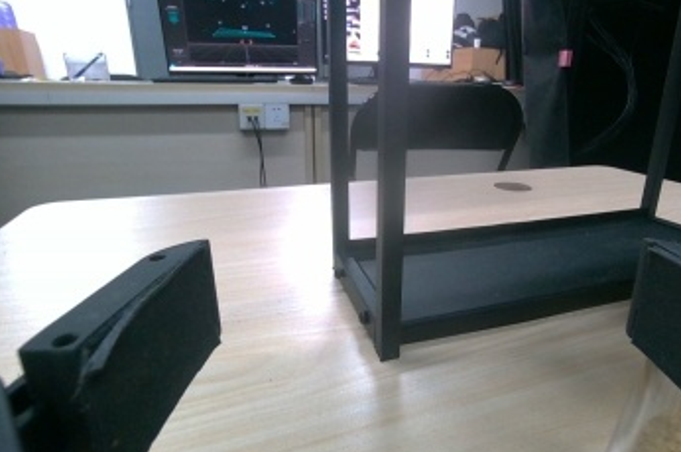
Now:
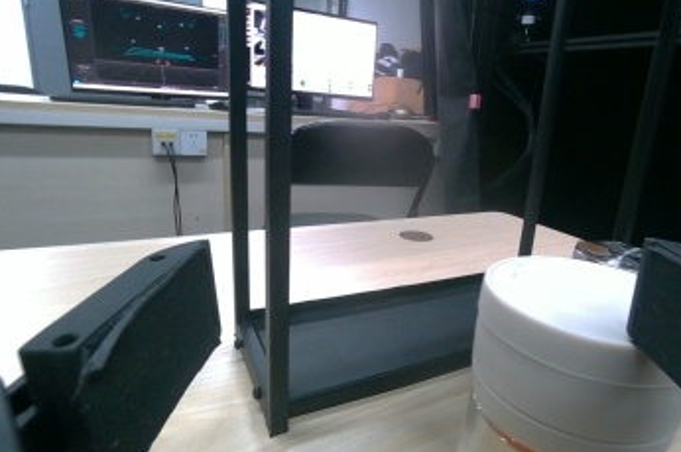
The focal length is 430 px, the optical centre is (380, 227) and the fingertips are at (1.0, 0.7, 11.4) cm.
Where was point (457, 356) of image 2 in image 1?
[584, 292]
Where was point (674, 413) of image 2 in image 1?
out of view
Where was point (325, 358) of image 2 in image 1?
[434, 288]
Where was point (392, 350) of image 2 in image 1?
[508, 283]
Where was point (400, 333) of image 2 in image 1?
[514, 267]
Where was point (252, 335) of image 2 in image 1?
[354, 264]
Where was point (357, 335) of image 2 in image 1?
[466, 268]
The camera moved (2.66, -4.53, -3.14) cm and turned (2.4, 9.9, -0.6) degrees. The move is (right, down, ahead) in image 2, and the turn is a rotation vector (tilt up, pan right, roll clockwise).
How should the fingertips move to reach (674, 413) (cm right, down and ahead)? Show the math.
In image 1: out of view, so can't triangulate
Estimated depth ≈ 10.7 cm
Right of the camera = (x − centre x) × depth / focal length = (674 − 380) × 10.7 / 430 = 7.3 cm
Down from the camera = (y − centre y) × depth / focal length = (413 − 227) × 10.7 / 430 = 4.6 cm
Offset = (right, down, depth) − fingertips = (7.3, 4.6, 10.7) − (1.0, 0.7, 11.4) = (6.3, 3.9, -0.7) cm
Would the fingertips close on that exact spot? no
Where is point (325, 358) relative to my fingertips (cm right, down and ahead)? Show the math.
In image 1: (434, 288)
Lens distortion: small
Without the rotation = (434, 288) rotated by (-2.4, -9.9, 0.6) degrees = (359, 306)
Disparity in y = 306 − 358 = -52 px
Pixels from centre = 306 − 227 = 79 px
Depth = (focal length × move down − pixels from centre × move ahead) / disparity = (430 × (-4.53) − 79 × (-3.14)) / (-52) = (-1947.9 − (-248.06)) / (-52) = -1699.84 / (-52) = 32.7 cm
Right of the camera = (x − centre x) × depth / focal length = (325 − 380) × 32.7 / 430 = -4.2 cm
Down from the camera = (y − centre y) × depth / focal length = (358 − 227) × 32.7 / 430 = 10.0 cm
Offset = (right, down, depth) − fingertips = (-4.2, 10.0, 32.7) − (1.0, 0.7, 11.4) = (-5.2, 9.3, 21.3) cm
Would the fingertips close on that exact spot? no
